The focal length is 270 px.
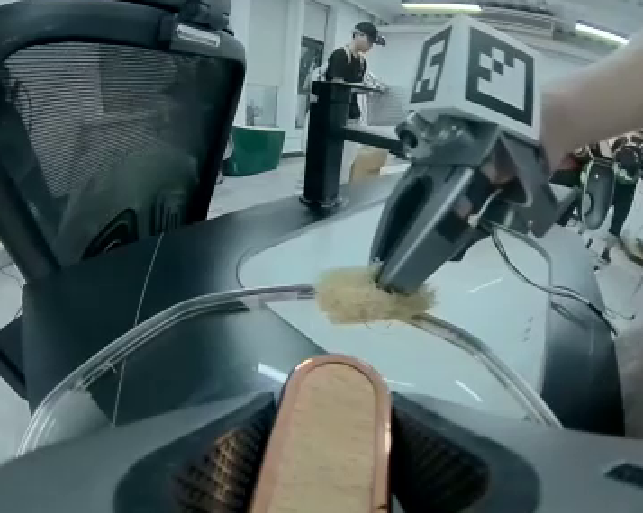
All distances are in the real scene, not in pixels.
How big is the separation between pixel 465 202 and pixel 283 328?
155 mm

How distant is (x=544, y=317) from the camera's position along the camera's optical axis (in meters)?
0.24

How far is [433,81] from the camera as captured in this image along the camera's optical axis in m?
0.15

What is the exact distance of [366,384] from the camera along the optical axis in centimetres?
9.0

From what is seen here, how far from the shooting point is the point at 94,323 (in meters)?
0.18

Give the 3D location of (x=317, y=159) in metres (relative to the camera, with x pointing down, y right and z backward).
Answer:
(-0.143, -0.006, -0.386)

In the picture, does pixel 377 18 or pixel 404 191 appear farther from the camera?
pixel 377 18

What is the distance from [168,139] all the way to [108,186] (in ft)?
0.44

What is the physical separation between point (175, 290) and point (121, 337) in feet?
0.23

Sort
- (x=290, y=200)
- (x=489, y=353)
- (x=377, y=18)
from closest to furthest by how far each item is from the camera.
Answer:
(x=489, y=353) → (x=290, y=200) → (x=377, y=18)

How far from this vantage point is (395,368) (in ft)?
0.58

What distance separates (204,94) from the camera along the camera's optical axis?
16.38 inches

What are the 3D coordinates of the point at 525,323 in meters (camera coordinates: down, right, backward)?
(0.067, 0.205, -0.230)

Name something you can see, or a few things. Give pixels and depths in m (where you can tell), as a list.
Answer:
- black mesh office chair [98, 148]
- bristles [366, 296]: 0.182 m

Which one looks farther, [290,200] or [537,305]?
[290,200]

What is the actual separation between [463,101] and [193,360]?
23.1 centimetres

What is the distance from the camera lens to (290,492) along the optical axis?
2.30 inches

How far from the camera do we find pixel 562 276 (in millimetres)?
316
